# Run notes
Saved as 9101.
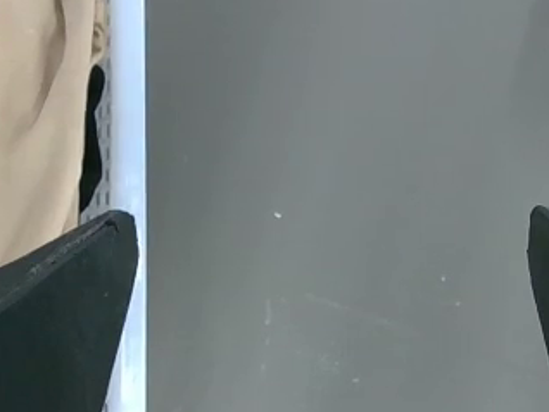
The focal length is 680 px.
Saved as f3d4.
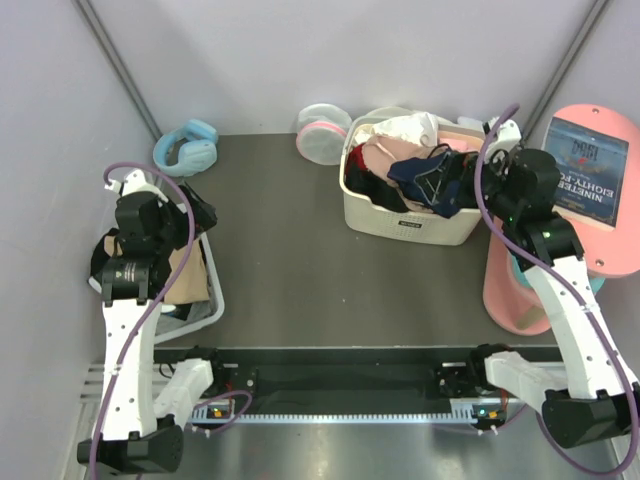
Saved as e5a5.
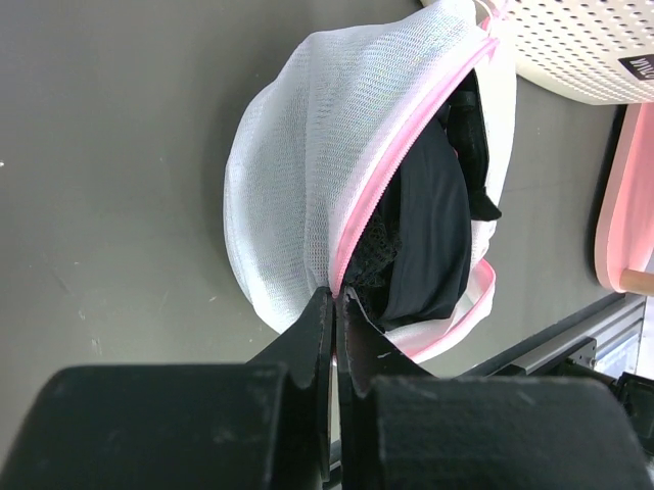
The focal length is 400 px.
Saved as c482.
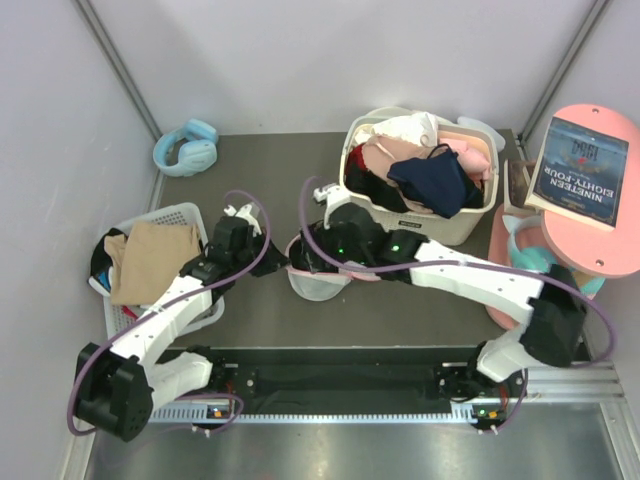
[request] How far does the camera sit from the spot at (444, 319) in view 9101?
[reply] about 47.4 cm
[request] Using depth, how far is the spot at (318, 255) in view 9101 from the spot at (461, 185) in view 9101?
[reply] about 12.2 cm
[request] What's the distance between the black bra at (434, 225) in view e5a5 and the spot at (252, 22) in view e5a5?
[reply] about 15.3 cm
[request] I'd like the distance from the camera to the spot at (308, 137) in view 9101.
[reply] about 44.5 cm
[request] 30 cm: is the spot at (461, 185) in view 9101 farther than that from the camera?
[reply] yes
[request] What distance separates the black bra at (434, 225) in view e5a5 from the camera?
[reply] about 17.9 cm
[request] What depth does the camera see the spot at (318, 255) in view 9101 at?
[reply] about 44.5 cm
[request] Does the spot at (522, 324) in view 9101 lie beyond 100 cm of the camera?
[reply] no
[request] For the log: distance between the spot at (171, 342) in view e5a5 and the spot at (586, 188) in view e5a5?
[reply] about 50.4 cm
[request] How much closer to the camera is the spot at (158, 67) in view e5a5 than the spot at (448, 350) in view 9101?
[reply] 27.5 cm
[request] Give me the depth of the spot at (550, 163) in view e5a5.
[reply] about 43.5 cm
